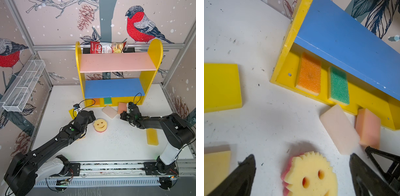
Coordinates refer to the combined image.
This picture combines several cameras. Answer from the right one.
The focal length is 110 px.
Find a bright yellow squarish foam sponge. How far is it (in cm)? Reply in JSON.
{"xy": [216, 87], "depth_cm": 19.9}
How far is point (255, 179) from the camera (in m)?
0.195
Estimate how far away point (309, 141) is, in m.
0.267
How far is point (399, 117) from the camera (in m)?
0.434
